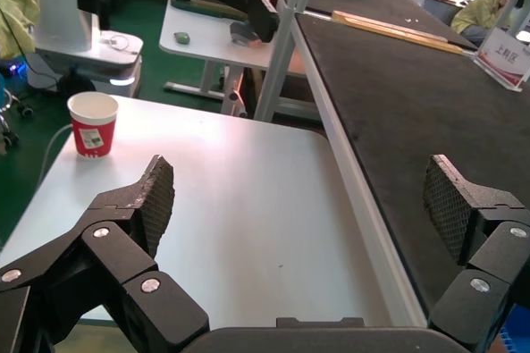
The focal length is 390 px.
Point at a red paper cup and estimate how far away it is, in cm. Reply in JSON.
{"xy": [93, 122], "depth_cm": 65.9}
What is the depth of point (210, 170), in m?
0.788
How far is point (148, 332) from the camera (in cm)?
7.4
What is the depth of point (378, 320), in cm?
59.3
